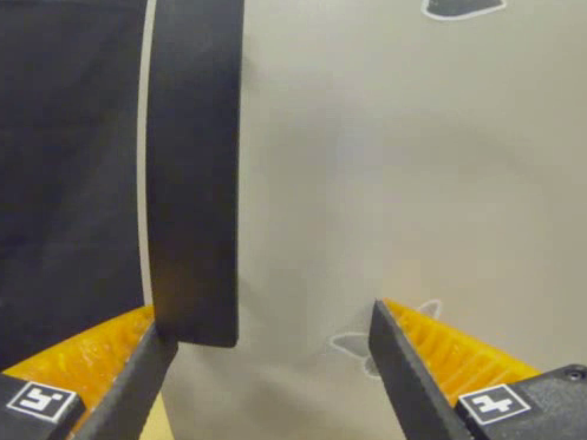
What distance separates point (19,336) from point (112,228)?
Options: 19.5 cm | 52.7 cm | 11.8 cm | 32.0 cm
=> 52.7 cm
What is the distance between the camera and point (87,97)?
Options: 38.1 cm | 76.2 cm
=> 76.2 cm
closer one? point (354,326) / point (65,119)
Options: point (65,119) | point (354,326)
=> point (354,326)
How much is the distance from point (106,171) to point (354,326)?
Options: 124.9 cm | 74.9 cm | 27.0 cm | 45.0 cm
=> 74.9 cm
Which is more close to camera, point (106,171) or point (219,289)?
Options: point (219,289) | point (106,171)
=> point (219,289)
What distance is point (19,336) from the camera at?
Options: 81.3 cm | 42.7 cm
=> 81.3 cm
